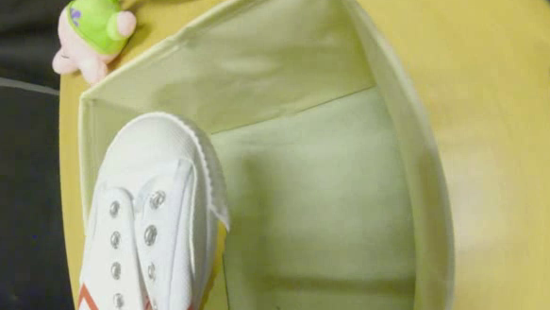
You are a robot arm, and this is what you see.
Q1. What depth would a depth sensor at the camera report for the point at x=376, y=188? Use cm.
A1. 29.0 centimetres

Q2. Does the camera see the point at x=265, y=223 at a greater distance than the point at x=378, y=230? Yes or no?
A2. yes

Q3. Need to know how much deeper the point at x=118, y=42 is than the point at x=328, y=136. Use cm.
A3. 12.6 centimetres

